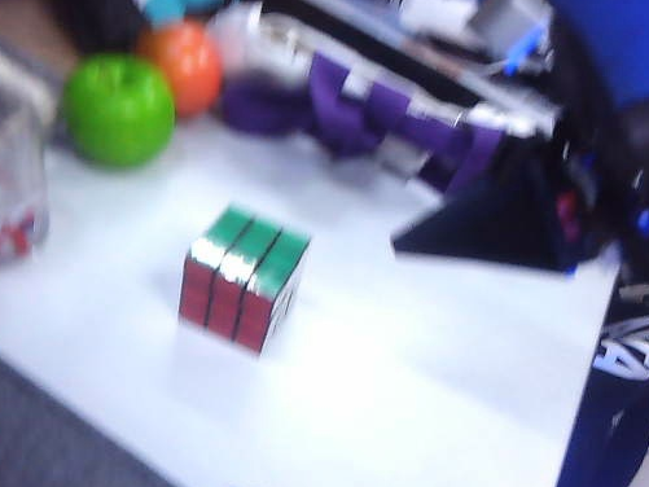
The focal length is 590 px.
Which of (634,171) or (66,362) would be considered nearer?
(634,171)

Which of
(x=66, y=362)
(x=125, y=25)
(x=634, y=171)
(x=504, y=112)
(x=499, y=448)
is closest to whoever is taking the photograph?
(x=634, y=171)

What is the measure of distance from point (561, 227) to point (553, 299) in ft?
0.697

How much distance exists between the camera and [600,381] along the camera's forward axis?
90.3 cm

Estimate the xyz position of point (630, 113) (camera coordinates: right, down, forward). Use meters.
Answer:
(0.131, -0.056, 0.262)

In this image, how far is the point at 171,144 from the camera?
485 millimetres

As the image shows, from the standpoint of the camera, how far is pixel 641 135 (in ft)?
0.833

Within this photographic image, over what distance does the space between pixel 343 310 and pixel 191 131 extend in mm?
219

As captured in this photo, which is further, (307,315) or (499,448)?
(307,315)

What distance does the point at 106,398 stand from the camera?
0.310 m

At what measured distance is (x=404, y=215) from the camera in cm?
48.7

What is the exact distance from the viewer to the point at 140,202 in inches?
16.77

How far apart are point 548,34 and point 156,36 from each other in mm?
320

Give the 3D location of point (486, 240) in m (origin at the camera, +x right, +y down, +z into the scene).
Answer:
(0.077, -0.001, 0.284)

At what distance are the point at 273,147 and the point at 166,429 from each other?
28.1cm

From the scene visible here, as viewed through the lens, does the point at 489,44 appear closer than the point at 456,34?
Yes

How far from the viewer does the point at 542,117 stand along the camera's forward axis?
582 mm

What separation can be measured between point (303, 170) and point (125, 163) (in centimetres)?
14.7

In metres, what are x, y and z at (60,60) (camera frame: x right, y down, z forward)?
(-0.219, -0.152, 0.488)

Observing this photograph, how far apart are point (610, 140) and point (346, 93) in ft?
0.849

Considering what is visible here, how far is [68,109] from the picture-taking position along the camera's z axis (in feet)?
1.352

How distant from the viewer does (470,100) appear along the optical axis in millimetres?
547

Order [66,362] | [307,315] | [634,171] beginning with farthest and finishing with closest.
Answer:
[307,315] → [66,362] → [634,171]
